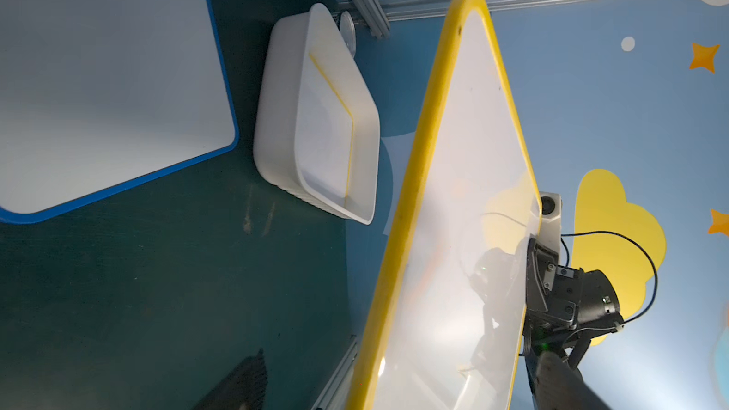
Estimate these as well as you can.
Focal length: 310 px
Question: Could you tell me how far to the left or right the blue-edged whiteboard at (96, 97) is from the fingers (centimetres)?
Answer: Maybe 21.1 cm to the left.

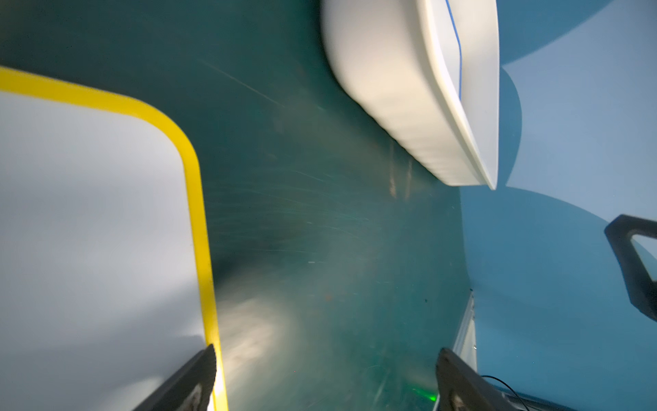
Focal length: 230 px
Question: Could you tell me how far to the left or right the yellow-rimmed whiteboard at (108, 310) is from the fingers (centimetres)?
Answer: Maybe 7.0 cm to the left.

